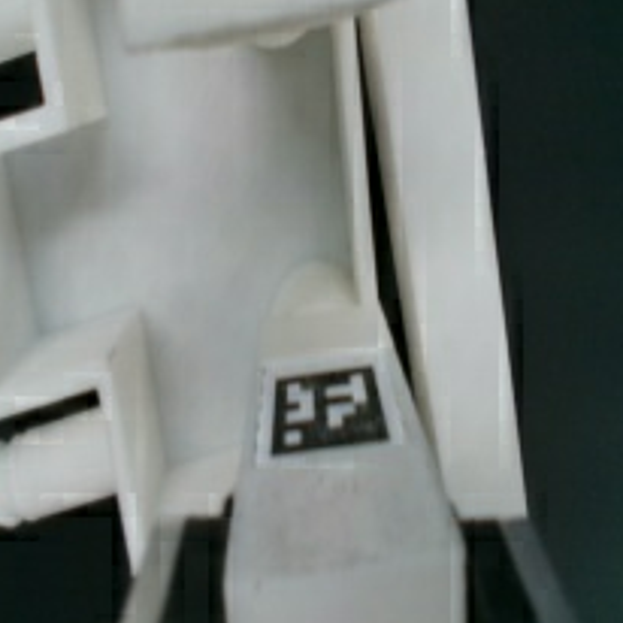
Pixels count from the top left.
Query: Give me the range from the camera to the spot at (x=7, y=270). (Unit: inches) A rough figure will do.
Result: 5 in
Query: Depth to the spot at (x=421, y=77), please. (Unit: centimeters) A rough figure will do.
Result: 11 cm
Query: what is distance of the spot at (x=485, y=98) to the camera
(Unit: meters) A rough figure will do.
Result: 0.14 m
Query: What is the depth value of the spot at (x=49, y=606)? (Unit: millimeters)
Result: 162 mm
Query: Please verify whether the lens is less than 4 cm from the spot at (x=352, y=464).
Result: no
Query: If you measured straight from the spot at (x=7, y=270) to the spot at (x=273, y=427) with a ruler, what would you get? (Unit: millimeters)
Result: 96 mm
